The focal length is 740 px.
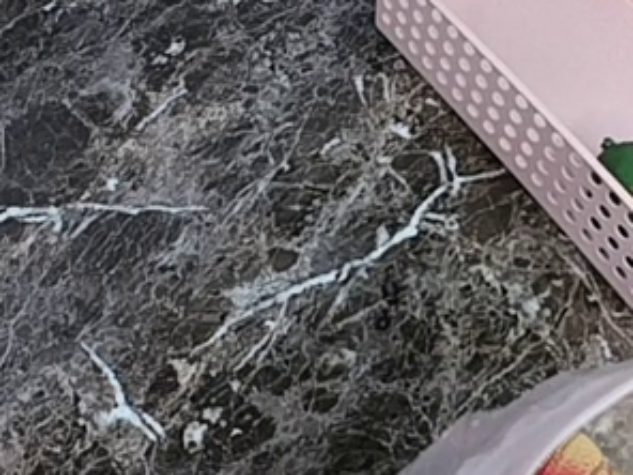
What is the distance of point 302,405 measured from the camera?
38.6 centimetres

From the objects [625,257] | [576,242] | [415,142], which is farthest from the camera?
[415,142]

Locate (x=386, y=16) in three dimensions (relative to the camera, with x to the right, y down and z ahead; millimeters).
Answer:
(44, -146, 468)

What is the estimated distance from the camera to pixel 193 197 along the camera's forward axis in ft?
1.434

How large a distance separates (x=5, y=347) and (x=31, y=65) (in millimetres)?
199

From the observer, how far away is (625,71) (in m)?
0.485

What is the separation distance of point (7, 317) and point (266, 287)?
0.507ft

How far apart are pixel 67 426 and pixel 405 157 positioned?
10.07 inches

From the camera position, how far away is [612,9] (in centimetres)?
50.9

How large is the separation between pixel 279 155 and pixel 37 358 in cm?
18.8

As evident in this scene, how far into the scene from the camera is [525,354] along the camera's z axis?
1.311ft

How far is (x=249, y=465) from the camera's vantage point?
0.372 meters

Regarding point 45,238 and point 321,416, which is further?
point 45,238

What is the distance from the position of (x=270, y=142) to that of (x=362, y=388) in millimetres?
163

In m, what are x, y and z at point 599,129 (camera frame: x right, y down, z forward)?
(0.188, -0.073, 0.462)

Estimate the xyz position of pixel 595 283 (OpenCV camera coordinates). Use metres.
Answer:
(0.167, 0.028, 0.418)

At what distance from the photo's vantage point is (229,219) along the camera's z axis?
0.432 metres

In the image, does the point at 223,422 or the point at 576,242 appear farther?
the point at 576,242

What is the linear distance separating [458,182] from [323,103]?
101 mm

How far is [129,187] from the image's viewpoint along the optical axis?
439mm

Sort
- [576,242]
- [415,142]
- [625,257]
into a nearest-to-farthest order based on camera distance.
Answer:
[625,257]
[576,242]
[415,142]

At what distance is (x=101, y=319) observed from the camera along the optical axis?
40.4cm

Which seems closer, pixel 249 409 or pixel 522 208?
pixel 249 409
